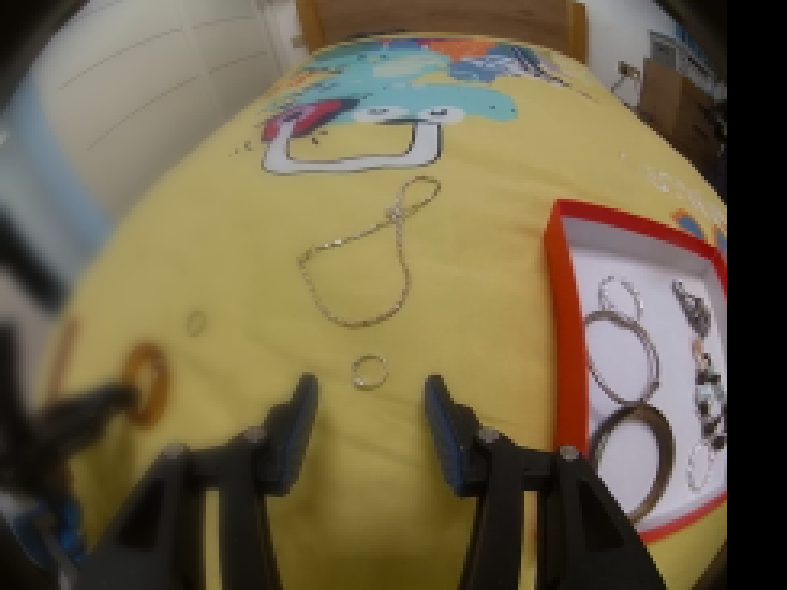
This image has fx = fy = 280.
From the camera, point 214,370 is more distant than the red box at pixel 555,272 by 3 cm.
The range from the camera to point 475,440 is 7 cm.
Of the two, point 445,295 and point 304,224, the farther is point 304,224.
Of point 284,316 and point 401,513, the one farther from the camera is point 284,316.
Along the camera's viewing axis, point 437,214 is 20 cm out.
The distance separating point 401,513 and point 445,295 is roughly 13 cm.
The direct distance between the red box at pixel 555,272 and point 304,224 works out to 20 cm.
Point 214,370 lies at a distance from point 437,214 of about 20 cm.
